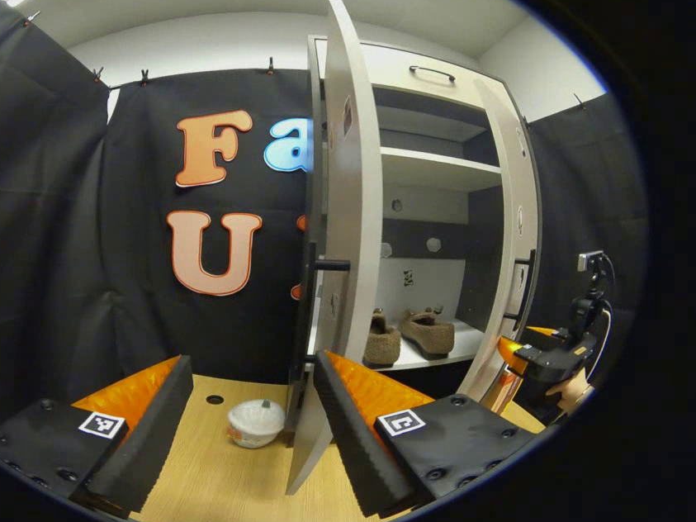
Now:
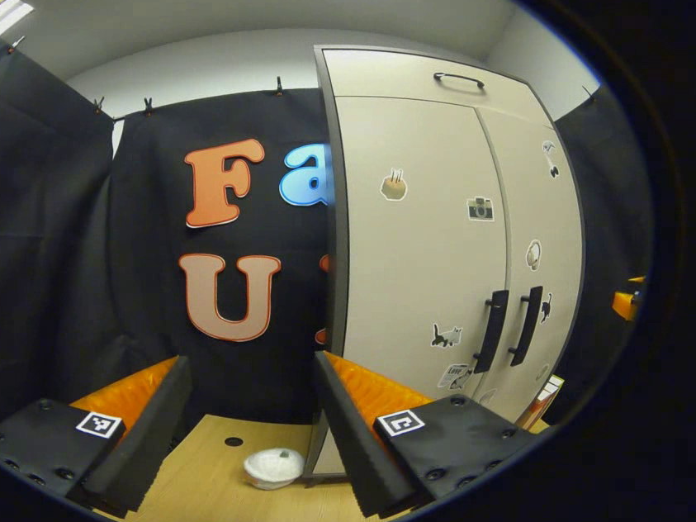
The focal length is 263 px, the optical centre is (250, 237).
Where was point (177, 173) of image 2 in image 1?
[169, 137]
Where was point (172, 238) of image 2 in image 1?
[161, 196]
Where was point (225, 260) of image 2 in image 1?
[211, 217]
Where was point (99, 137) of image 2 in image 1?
[96, 103]
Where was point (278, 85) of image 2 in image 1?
[270, 65]
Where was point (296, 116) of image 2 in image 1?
[284, 93]
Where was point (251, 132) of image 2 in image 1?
[241, 104]
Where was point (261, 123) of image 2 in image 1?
[251, 97]
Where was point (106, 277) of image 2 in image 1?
[97, 233]
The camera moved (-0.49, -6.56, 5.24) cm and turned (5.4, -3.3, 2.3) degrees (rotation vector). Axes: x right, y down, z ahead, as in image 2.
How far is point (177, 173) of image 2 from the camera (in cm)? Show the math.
Same point in image 1: (169, 137)
Lens distortion: too large to triangulate
Estimated depth ≈ 89.3 cm
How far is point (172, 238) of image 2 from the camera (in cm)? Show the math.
Same point in image 1: (161, 196)
Lens distortion: too large to triangulate
Estimated depth ≈ 86.0 cm
